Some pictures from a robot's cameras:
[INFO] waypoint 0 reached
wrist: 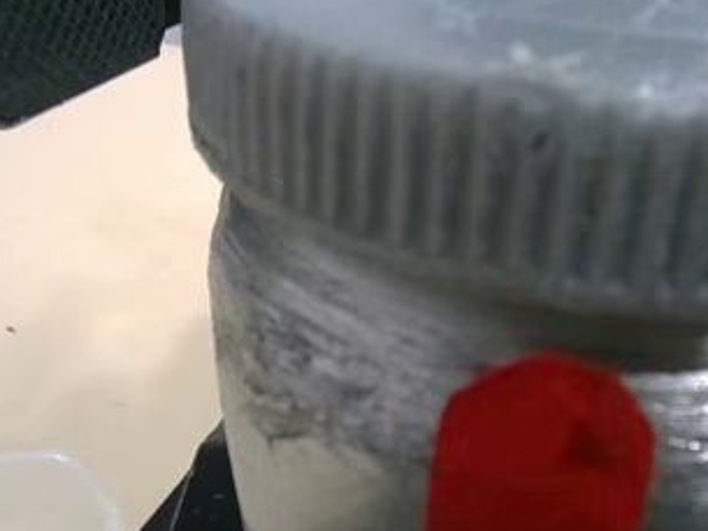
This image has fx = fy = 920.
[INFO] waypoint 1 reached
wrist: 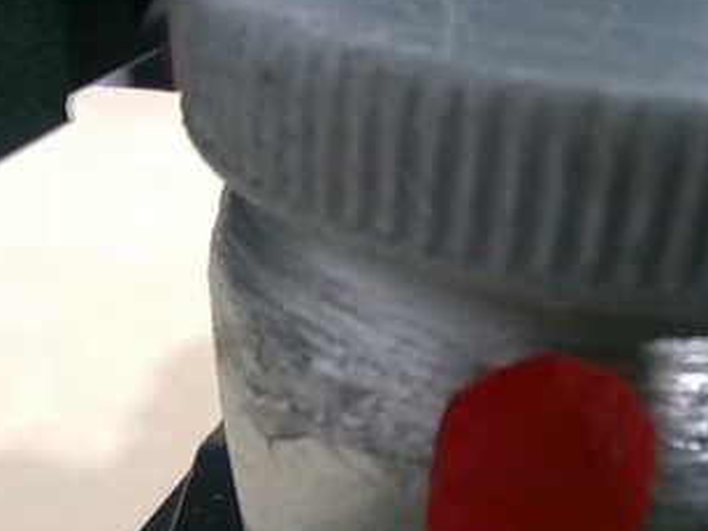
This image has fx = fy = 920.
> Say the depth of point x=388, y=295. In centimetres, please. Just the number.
5.3
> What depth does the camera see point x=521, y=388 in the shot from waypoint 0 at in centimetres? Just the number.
5.2
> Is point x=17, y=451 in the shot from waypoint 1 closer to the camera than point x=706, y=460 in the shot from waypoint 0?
No
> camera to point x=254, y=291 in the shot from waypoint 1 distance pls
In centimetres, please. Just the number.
5.8
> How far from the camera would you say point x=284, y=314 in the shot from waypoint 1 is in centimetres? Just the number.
5.6
